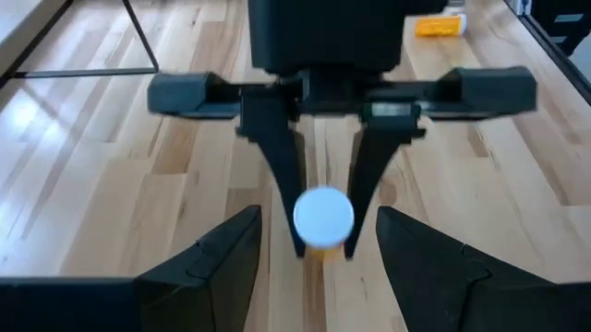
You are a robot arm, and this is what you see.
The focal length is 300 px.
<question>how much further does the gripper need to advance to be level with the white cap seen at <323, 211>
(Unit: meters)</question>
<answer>0.020 meters</answer>
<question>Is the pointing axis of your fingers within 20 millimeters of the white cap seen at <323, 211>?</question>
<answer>Yes</answer>
